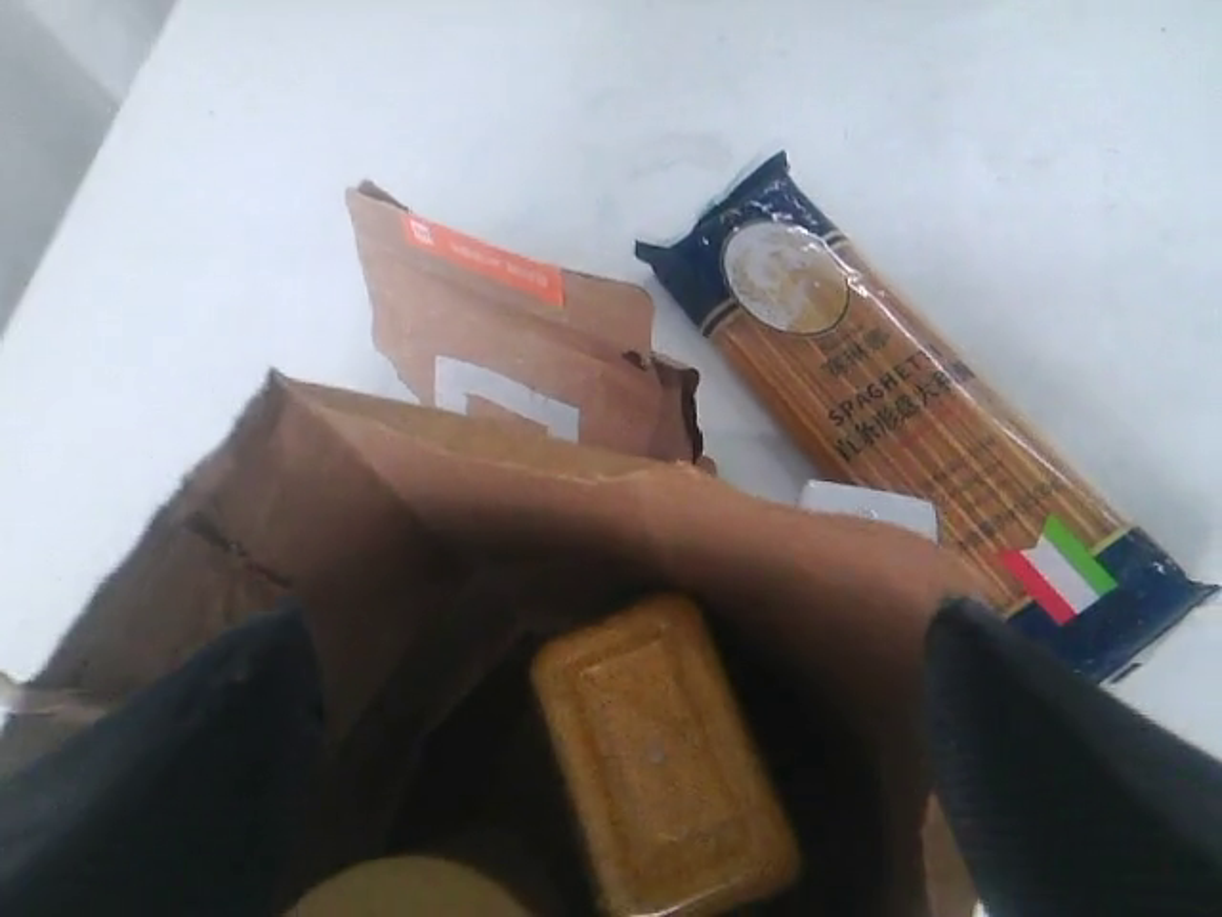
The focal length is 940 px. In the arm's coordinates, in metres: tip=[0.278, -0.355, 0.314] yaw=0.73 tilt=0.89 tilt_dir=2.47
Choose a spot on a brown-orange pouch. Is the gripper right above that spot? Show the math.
Brown-orange pouch: pixel (518, 352)
Spot straight below the gripper: (729, 812)
Error right in the picture ≈ -0.070 m
Error up in the picture ≈ 0.159 m
Picture right, in the arm's axes = (cos(yaw), sin(yaw)) = (cos(0.73), sin(0.73)) = (0.745, 0.667)
Picture up, in the arm's axes = (-sin(yaw), cos(yaw)) = (-0.667, 0.745)
Move = error right × picture right + error up × picture up = -0.070 × (0.745, 0.667) + 0.159 × (-0.667, 0.745) = (-0.158, 0.072) m
Goal = tip + move = (0.278, -0.355) + (-0.158, 0.072) = (0.120, -0.283) m
Length of the move = √((-0.158)² + 0.072²) = 0.174 m
Lined up (within 0.02 m)? 0.174 ≥ 0.02, so no
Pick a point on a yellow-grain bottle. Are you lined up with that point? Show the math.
Yellow-grain bottle: pixel (659, 755)
Spot straight below the gripper: (729, 812)
Error right in the picture ≈ -0.017 m
Error up in the picture ≈ 0.014 m
Picture right, in the arm's axes = (cos(yaw), sin(yaw)) = (cos(0.73), sin(0.73)) = (0.745, 0.667)
Picture up, in the arm's axes = (-sin(yaw), cos(yaw)) = (-0.667, 0.745)
Move = error right × picture right + error up × picture up = -0.017 × (0.745, 0.667) + 0.014 × (-0.667, 0.745) = (-0.022, -0.001) m
Goal = tip + move = (0.278, -0.355) + (-0.022, -0.001) = (0.256, -0.356) m
Length of the move = √((-0.022)² + (-0.001)²) = 0.022 m
Lined up (within 0.02 m)? 0.022 ≥ 0.02, so no
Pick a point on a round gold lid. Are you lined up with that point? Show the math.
Round gold lid: pixel (403, 889)
Spot straight below the gripper: (729, 812)
Error right in the picture ≈ -0.083 m
Error up in the picture ≈ -0.017 m
Picture right, in the arm's axes = (cos(yaw), sin(yaw)) = (cos(0.73), sin(0.73)) = (0.745, 0.667)
Picture up, in the arm's axes = (-sin(yaw), cos(yaw)) = (-0.667, 0.745)
Move = error right × picture right + error up × picture up = -0.083 × (0.745, 0.667) + (-0.017) × (-0.667, 0.745) = (-0.050, -0.068) m
Goal = tip + move = (0.278, -0.355) + (-0.050, -0.068) = (0.228, -0.423) m
Length of the move = √((-0.050)² + (-0.068)²) = 0.084 m
Lined up (within 0.02 m)? 0.084 ≥ 0.02, so no
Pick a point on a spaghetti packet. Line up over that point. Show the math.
Spaghetti packet: pixel (917, 409)
Spot straight below the gripper: (729, 812)
Error right in the picture ≈ 0.082 m
Error up in the picture ≈ 0.179 m
Picture right, in the arm's axes = (cos(yaw), sin(yaw)) = (cos(0.73), sin(0.73)) = (0.745, 0.667)
Picture up, in the arm's axes = (-sin(yaw), cos(yaw)) = (-0.667, 0.745)
Move = error right × picture right + error up × picture up = 0.082 × (0.745, 0.667) + 0.179 × (-0.667, 0.745) = (-0.058, 0.188) m
Goal = tip + move = (0.278, -0.355) + (-0.058, 0.188) = (0.220, -0.167) m
Length of the move = √((-0.058)² + 0.188²) = 0.197 m
Lined up before the move (within 0.02 m)? 0.197 ≥ 0.02, so no
